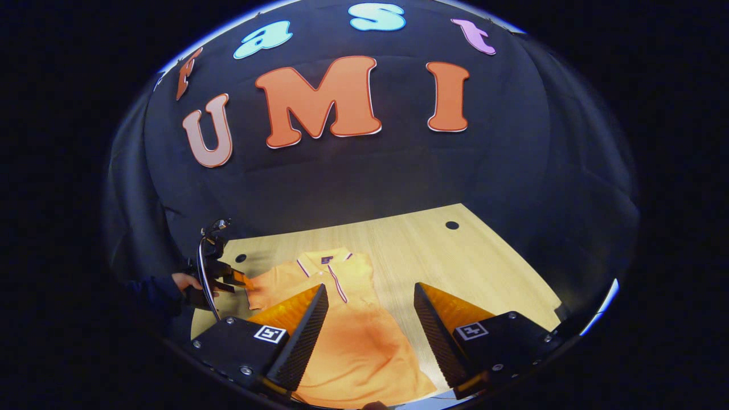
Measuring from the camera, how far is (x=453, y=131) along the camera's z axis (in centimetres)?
51.6

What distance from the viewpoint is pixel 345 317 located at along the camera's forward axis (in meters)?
0.342

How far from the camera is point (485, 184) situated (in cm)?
66.9

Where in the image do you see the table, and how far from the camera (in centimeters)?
[484,257], 45.1 centimeters

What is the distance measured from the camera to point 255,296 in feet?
1.288

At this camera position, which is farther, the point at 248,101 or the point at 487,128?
the point at 487,128

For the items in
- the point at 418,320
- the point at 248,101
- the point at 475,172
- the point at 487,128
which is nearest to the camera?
the point at 418,320

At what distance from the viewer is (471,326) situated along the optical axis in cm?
6.3

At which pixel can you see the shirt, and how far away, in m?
[359,342], 0.281 m

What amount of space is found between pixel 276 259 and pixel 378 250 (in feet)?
1.146

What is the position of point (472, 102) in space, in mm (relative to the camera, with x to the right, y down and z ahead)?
(361, -413, 438)

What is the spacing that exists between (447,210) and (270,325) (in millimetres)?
760

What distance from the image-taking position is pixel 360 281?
17.42 inches

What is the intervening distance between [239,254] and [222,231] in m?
0.177

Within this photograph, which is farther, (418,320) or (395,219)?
(395,219)

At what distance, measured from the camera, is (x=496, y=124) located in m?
0.497

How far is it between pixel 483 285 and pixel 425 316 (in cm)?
39.1

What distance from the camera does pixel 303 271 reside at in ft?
1.632

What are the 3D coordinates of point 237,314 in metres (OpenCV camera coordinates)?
(-0.352, 0.324, 0.327)
